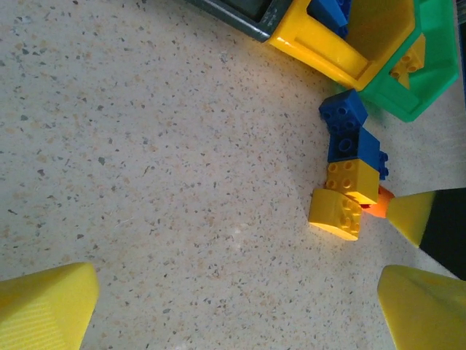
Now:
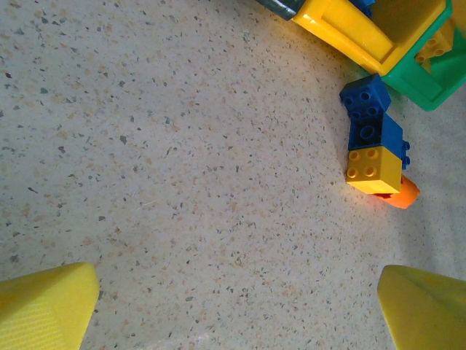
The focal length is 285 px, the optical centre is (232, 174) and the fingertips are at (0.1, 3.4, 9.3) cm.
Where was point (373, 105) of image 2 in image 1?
[350, 119]
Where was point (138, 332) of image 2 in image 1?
[116, 345]
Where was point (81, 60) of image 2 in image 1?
[60, 88]
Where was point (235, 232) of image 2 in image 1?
[213, 245]
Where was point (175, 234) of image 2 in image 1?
[152, 249]
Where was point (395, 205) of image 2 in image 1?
[375, 214]
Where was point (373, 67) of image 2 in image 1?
[349, 83]
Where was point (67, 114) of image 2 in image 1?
[46, 138]
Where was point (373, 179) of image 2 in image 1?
[350, 191]
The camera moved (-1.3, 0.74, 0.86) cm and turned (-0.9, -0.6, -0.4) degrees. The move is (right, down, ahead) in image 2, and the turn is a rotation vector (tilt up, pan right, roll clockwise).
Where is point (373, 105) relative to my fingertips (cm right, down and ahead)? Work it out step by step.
In image 1: (350, 119)
Lens distortion: small
Corrected for the turn = (350, 119) rotated by (0.9, 0.6, 0.4) degrees = (354, 115)
Shift in x = 354 - 373 = -19 px
Pixels from centre = 354 - 232 = 122 px
Depth = (focal length * move right - pixels from centre * move ahead) / shift = (285 * (-1.3) - 122 * 0.86) / (-19) = (-370.5 - 104.92) / (-19) = -475.42 / (-19) = 25.0 cm
Right of the camera = (x - centre x) * depth / focal length = (373 - 232) * 25.0 / 285 = 12.4 cm
Down from the camera = (y - centre y) * depth / focal length = (105 - 174) * 25.0 / 285 = -6.1 cm
Offset = (right, down, depth) - fingertips = (12.4, -6.1, 25.0) - (0.1, 3.4, 9.3) = (12.3, -9.5, 15.7) cm
Between the fingers? no
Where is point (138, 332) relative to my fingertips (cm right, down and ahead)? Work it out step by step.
In image 1: (116, 345)
Lens distortion: small
Corrected for the turn = (116, 345) rotated by (0.9, 0.6, 0.4) degrees = (119, 337)
Shift in x = 119 - 138 = -19 px
Pixels from centre = 119 - 232 = -113 px
Depth = (focal length * move right - pixels from centre * move ahead) / shift = (285 * (-1.3) - (-113) * 0.86) / (-19) = (-370.5 - (-97.18)) / (-19) = -273.32 / (-19) = 14.4 cm
Right of the camera = (x - centre x) * depth / focal length = (138 - 232) * 14.4 / 285 = -4.7 cm
Down from the camera = (y - centre y) * depth / focal length = (332 - 174) * 14.4 / 285 = 8.0 cm
Offset = (right, down, depth) - fingertips = (-4.7, 8.0, 14.4) - (0.1, 3.4, 9.3) = (-4.8, 4.6, 5.1) cm
Between the fingers? no
